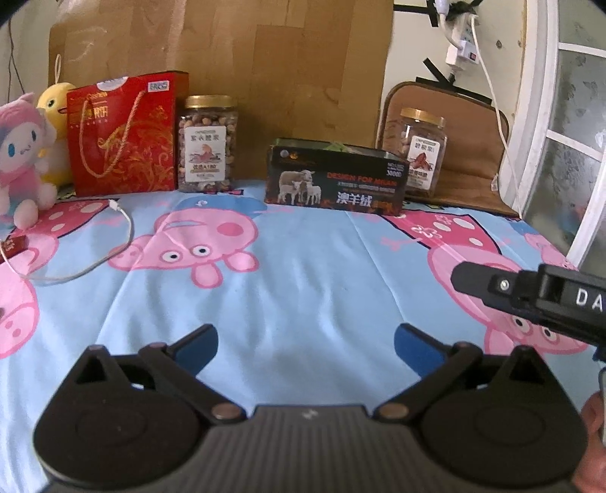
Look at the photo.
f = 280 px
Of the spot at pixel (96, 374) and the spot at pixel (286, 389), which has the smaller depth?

The spot at pixel (96, 374).

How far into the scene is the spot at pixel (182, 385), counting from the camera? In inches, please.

About 2.6in.

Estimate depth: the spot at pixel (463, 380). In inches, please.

That's 2.8in.

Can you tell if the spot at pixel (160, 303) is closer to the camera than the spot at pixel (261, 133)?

yep

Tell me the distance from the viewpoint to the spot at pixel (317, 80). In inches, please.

Maybe 18.3in.

